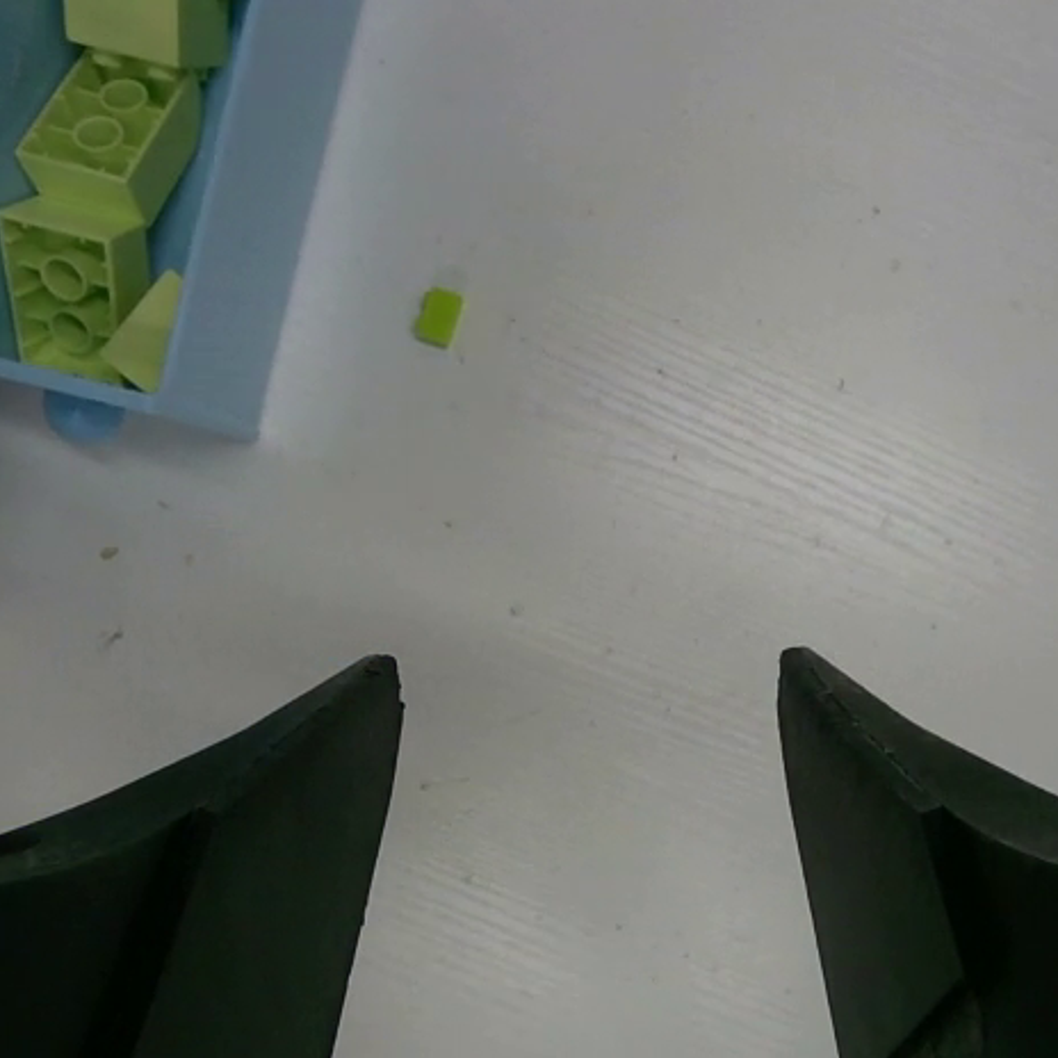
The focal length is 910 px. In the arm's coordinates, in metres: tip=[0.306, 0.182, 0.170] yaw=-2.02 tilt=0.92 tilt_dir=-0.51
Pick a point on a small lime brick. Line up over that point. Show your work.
Small lime brick: at (441, 313)
Where the gripper would land: (572, 631)
Error right in the picture ≈ -0.041 m
Error up in the picture ≈ 0.100 m
Picture right, in the arm's axes = (cos(yaw), sin(yaw)) = (cos(-2.02), sin(-2.02)) = (-0.434, -0.901)
Picture up, in the arm's axes = (-sin(yaw), cos(yaw)) = (0.901, -0.434)
Move = error right · picture right + error up · picture up = -0.041 · (-0.434, -0.901) + 0.100 · (0.901, -0.434) = (0.108, -0.006) m
Target = tip + move = (0.306, 0.182) + (0.108, -0.006) = (0.414, 0.176) m
Length of the move = √(0.108² + (-0.006)²) = 0.108 m
Lined up before moving (within 0.02 m)? 0.108 ≥ 0.02, so no
